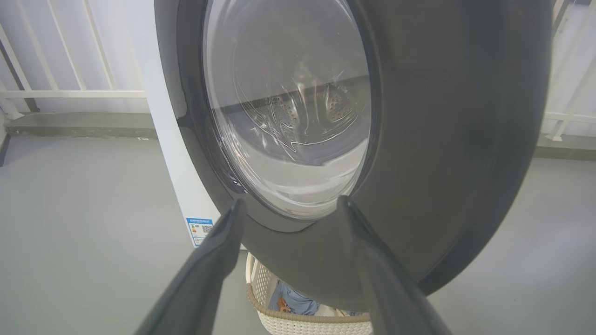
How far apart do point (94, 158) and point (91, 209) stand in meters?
0.48

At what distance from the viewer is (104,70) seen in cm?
121.2

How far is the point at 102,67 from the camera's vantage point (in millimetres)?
1205

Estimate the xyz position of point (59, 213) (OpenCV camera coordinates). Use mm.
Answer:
(-846, 119, 770)

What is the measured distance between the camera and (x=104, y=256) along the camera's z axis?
2.074 feet

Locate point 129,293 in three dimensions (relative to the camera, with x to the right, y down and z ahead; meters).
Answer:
(-0.415, 0.279, 0.545)

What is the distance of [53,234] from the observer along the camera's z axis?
0.69 metres

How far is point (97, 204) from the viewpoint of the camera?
0.82 metres

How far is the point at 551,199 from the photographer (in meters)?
0.93

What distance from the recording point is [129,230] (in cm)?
72.3

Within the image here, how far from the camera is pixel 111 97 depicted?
1.40m

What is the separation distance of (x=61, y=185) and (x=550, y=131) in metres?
2.63

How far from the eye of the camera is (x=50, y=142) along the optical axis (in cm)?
127.7

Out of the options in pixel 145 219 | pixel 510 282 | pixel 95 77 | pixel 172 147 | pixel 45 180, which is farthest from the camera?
pixel 95 77

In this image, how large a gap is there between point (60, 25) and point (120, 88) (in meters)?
0.38

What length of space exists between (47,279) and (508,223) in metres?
1.44

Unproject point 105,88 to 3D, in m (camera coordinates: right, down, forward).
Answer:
(-1.112, -0.527, 1.271)

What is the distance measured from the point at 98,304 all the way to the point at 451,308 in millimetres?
844

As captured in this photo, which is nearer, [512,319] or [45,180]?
[512,319]

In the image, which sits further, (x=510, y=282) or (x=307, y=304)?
(x=510, y=282)

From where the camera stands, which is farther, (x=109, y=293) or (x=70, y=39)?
(x=70, y=39)

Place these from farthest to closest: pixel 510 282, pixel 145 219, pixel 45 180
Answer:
pixel 45 180 → pixel 145 219 → pixel 510 282

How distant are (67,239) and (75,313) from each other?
0.980 feet
